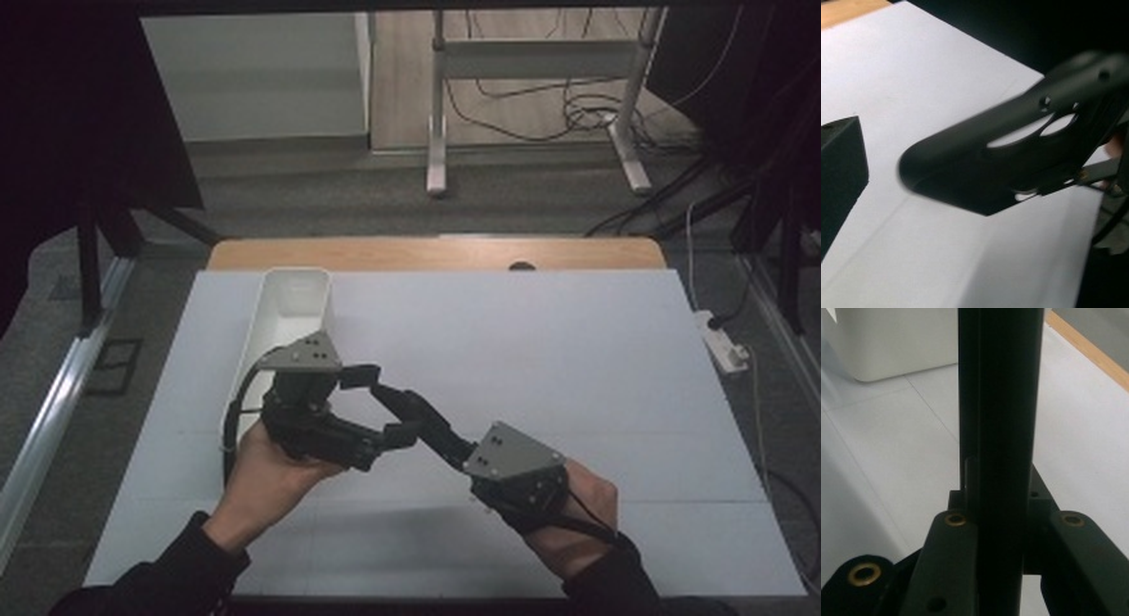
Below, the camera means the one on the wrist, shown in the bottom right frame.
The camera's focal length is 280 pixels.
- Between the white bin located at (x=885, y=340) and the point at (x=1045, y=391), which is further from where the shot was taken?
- The point at (x=1045, y=391).
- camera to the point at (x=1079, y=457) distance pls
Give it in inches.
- 12.3 inches.
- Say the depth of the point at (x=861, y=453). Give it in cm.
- 23.6 centimetres.
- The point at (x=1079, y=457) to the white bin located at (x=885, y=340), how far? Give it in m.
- 0.231 metres.
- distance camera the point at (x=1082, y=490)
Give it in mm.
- 285 millimetres.
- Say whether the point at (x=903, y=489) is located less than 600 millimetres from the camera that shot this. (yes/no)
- Yes.
